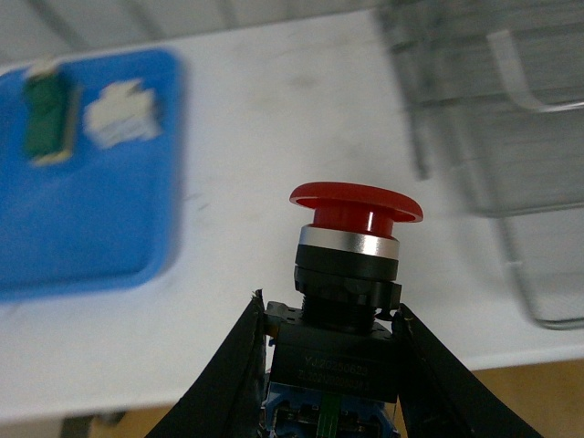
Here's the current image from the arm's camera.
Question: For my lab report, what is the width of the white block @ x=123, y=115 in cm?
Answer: 7.9

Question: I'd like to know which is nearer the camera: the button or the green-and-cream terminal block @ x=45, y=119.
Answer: button

